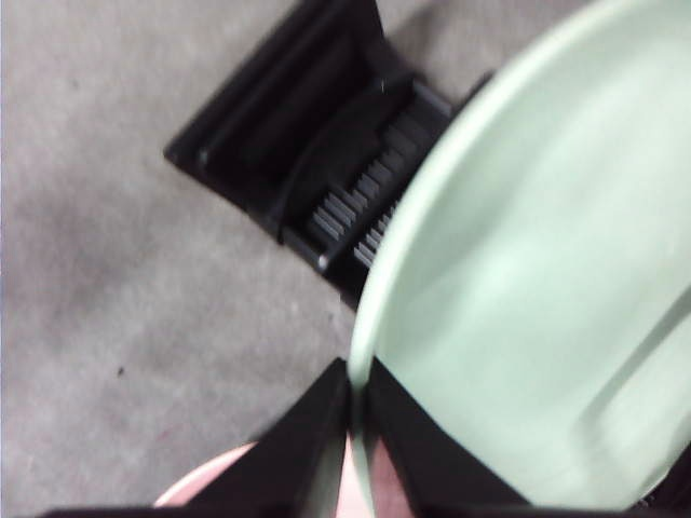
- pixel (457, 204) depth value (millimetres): 126
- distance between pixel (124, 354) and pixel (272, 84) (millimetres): 178
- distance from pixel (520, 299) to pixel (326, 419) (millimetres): 89
